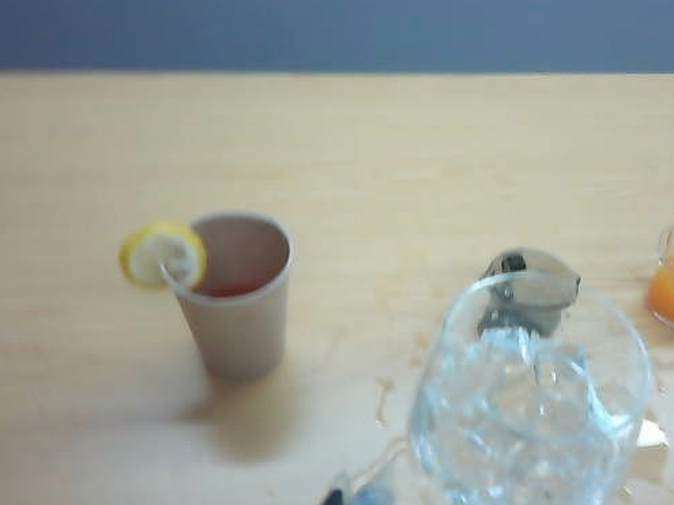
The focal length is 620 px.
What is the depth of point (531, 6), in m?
1.64
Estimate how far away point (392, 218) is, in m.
0.53
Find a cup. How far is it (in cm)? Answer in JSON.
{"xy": [236, 311], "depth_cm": 33.7}
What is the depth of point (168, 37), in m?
1.58
